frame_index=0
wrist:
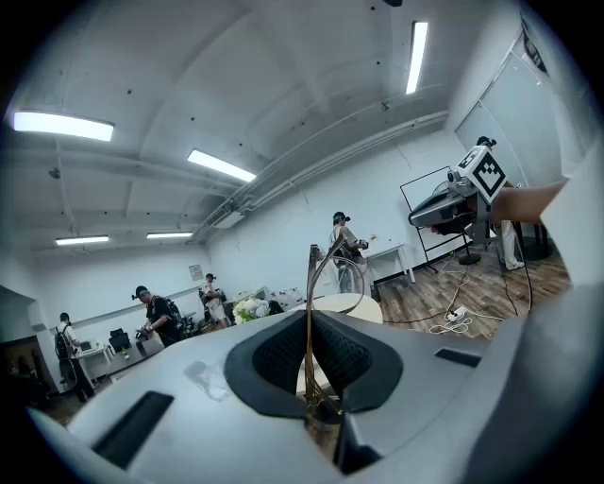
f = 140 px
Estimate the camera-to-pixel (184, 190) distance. The distance from the camera to pixel (184, 190) is 247 centimetres.
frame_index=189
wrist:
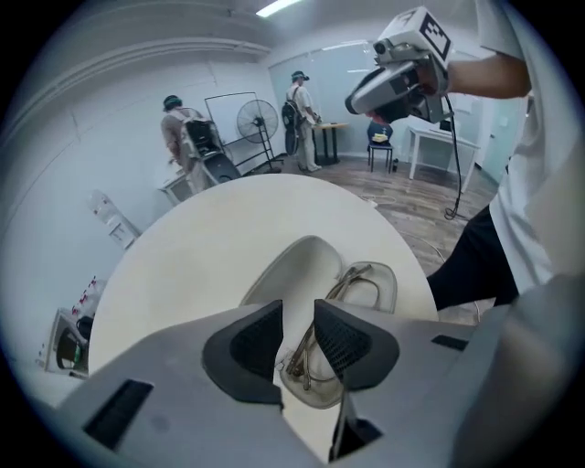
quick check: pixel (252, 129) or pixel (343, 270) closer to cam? Between pixel (252, 129) and pixel (343, 270), the lens is nearest to pixel (343, 270).
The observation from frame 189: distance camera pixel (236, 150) Pixel (236, 150) is at a depth of 243 centimetres.
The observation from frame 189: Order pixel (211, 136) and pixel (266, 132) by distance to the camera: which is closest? Between pixel (211, 136) and pixel (266, 132), the one more in the foreground is pixel (211, 136).
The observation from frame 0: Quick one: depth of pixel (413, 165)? The camera sees pixel (413, 165) at a depth of 234 centimetres.
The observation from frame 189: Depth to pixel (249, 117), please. Pixel (249, 117) sits 201 centimetres from the camera.
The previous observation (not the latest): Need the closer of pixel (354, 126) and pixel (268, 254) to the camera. From the camera's viewpoint, the closer of pixel (354, 126) and pixel (268, 254) is pixel (354, 126).
